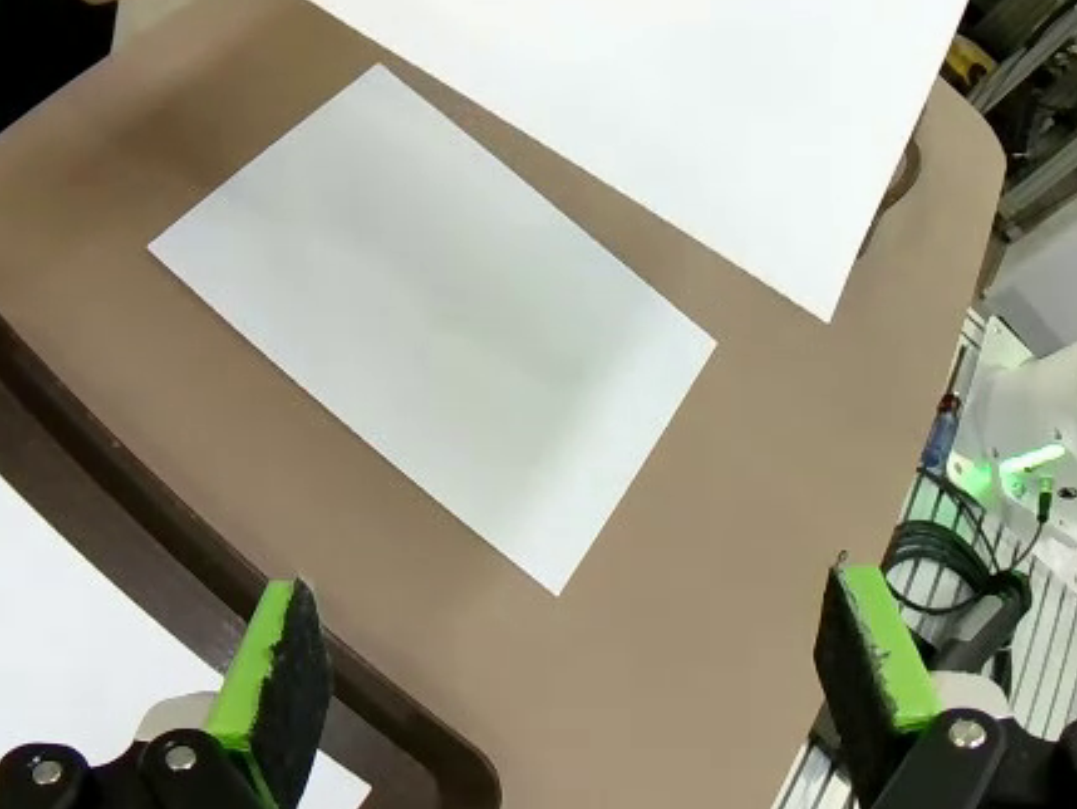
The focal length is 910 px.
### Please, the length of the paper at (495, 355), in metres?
around 0.294 metres

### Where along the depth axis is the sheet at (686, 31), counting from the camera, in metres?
around 0.332 metres

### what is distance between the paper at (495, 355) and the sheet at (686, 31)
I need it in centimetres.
around 25.1 centimetres

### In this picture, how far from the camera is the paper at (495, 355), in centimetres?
around 52.9 centimetres

